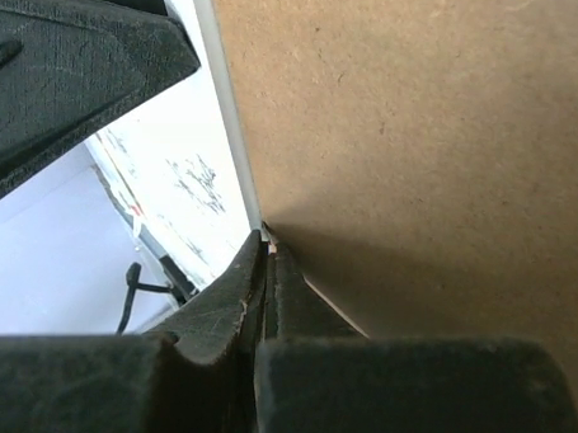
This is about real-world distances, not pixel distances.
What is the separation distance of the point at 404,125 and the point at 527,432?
51 millimetres

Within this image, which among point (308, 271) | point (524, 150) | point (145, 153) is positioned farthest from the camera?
point (145, 153)

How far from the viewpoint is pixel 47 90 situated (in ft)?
0.355

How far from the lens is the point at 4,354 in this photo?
0.035 meters

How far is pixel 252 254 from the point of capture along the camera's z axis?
12.9 centimetres

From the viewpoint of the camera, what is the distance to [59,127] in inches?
4.50

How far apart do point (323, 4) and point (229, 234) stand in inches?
7.05

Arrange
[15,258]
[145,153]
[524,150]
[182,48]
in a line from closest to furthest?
[524,150] → [182,48] → [145,153] → [15,258]

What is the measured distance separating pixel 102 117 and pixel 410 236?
0.243 ft

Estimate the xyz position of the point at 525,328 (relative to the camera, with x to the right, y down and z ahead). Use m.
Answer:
(0.038, 0.018, 0.080)

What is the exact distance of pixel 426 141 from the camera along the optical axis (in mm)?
73

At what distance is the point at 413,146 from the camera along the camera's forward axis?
76 millimetres

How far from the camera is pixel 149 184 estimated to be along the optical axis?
0.357 meters

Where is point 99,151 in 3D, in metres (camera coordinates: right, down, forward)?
(-0.185, -0.064, 0.486)

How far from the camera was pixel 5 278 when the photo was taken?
25.23 inches

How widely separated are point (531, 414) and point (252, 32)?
0.267 feet

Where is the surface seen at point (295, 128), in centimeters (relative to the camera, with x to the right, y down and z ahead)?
(0.1, -1.8, 10.2)

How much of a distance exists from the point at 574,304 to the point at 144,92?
0.094 meters

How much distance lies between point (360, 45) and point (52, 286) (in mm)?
709

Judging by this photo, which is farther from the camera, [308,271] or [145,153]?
[145,153]

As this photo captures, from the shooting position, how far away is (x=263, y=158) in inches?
4.89

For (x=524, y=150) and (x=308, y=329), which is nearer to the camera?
(x=524, y=150)

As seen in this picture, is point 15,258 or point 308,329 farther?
point 15,258
